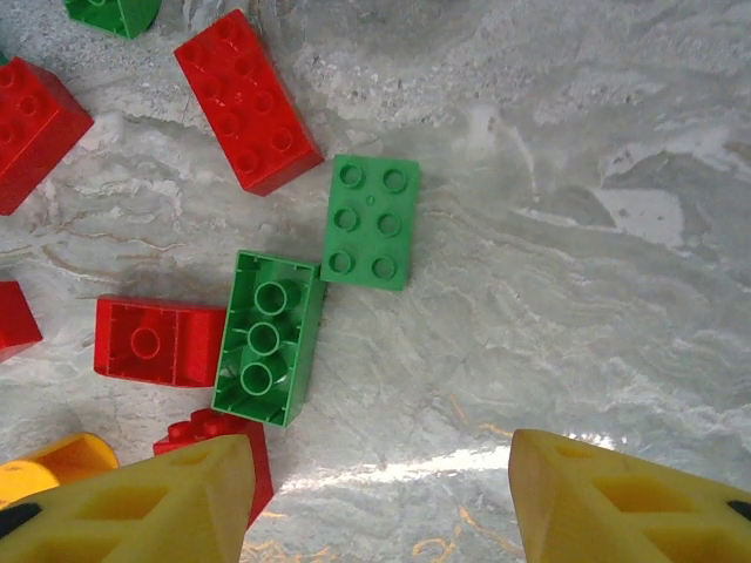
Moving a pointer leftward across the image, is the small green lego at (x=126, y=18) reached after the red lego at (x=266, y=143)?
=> Yes
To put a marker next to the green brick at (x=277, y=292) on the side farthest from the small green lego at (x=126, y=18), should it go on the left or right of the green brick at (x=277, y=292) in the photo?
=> Right
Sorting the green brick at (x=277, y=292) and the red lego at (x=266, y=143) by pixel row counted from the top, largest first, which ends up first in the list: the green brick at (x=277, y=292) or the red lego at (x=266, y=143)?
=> The green brick
